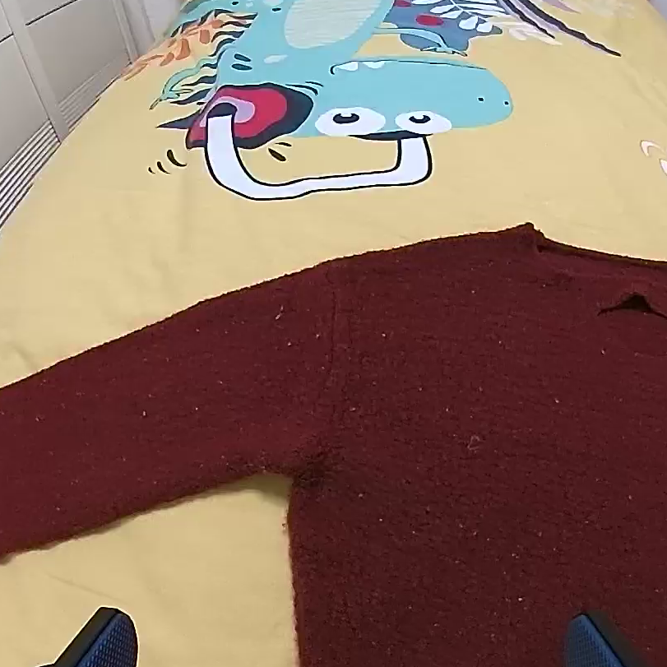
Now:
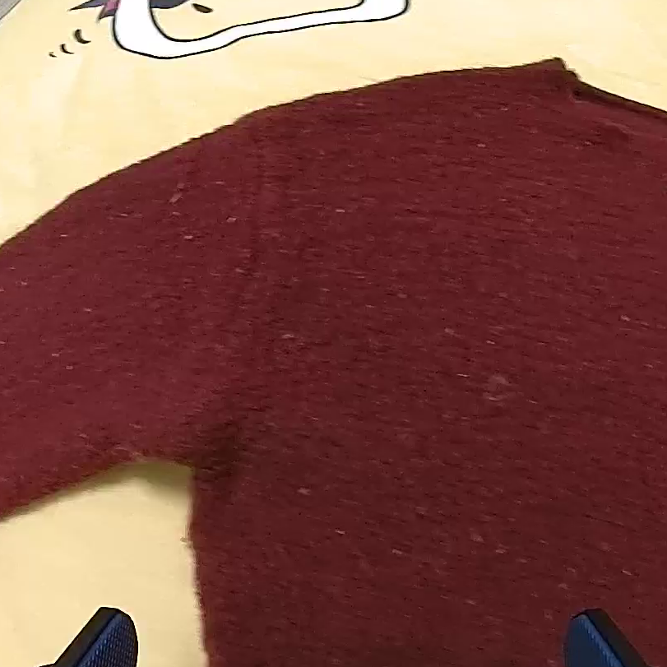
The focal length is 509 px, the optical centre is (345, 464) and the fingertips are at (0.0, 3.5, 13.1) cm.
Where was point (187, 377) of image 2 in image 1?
[293, 427]
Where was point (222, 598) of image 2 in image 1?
[307, 562]
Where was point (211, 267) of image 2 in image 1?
[305, 364]
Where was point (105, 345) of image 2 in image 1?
[235, 405]
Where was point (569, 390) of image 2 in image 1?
[518, 444]
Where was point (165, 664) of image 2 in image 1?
[264, 611]
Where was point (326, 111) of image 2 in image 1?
[375, 265]
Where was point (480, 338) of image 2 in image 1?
[465, 414]
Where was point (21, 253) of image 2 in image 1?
[162, 337]
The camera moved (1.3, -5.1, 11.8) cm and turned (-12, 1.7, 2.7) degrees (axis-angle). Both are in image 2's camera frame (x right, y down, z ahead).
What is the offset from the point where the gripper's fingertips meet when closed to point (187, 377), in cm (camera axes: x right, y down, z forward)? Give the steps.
In image 1: (293, 427)
Lens distortion: too large to triangulate
Depth by eye ≈ 17.4 cm
Right of the camera ≈ -5.7 cm
Down from the camera ≈ -3.1 cm
From the fingertips = (right, down, depth) - fingertips = (-5.7, -3.1, 17.4) - (0.0, 3.5, 13.1) = (-5.7, -6.6, 4.3) cm
Between the fingers? no
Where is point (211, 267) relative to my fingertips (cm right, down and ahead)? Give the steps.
In image 1: (305, 364)
Lens distortion: too large to triangulate
Depth by eye ≈ 18.7 cm
Right of the camera ≈ -5.3 cm
Down from the camera ≈ -7.8 cm
From the fingertips = (right, down, depth) - fingertips = (-5.3, -7.8, 18.7) - (0.0, 3.5, 13.1) = (-5.3, -11.3, 5.6) cm
Between the fingers? no
